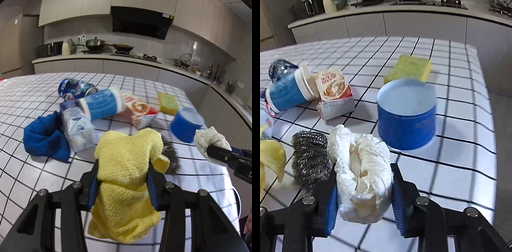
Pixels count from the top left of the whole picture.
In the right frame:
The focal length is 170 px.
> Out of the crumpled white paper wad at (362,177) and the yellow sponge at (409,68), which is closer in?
crumpled white paper wad
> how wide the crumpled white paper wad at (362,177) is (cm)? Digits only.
3.4
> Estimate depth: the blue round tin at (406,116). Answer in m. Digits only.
0.163
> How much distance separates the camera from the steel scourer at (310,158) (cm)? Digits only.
16.3
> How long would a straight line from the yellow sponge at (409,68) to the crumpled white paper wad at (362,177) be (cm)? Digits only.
23.2
